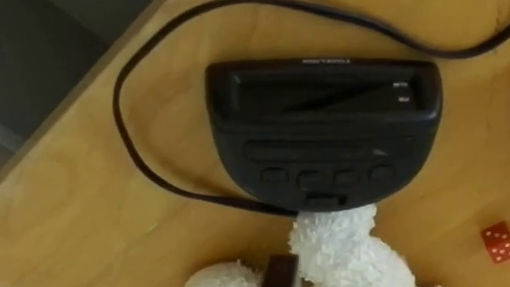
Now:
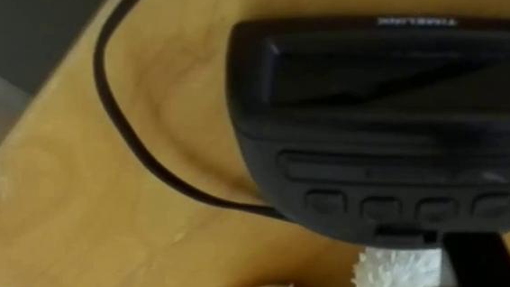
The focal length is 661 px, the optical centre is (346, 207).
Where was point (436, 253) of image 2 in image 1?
[346, 214]
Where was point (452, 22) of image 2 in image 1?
[348, 61]
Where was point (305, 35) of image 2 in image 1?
[257, 70]
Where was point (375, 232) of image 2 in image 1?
[306, 197]
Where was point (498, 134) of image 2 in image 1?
[381, 125]
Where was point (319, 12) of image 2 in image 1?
[262, 57]
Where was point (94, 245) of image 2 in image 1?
[83, 239]
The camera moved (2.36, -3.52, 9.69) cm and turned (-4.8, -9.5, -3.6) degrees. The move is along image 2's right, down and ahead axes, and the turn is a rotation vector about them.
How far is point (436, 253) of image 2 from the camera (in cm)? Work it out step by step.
Match in image 1: (346, 214)
Lens distortion: small
Without the rotation = (346, 214) rotated by (4.8, 9.5, 3.6) degrees = (458, 162)
Shift in y = 162 - 253 = -91 px
Pixels from centre = 162 - 207 = -45 px
Depth = (focal length * move down - pixels from centre * move ahead) / shift = (661 * (-3.52) - (-45) * 9.69) / (-91) = (-2326.72 - (-436.05)) / (-91) = -1890.67 / (-91) = 20.8 cm
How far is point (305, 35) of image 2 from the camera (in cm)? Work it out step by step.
Match in image 1: (257, 70)
Lens distortion: small
Without the rotation = (257, 70) rotated by (4.8, 9.5, 3.6) degrees = (377, 10)
Shift in x = 377 - 305 = 72 px
Pixels from centre = 377 - 346 = 31 px
Depth = (focal length * move right - pixels from centre * move ahead) / shift = (661 * 2.36 - 31 * 9.69) / 72 = (1559.96 - 300.39) / 72 = 1259.57 / 72 = 17.5 cm
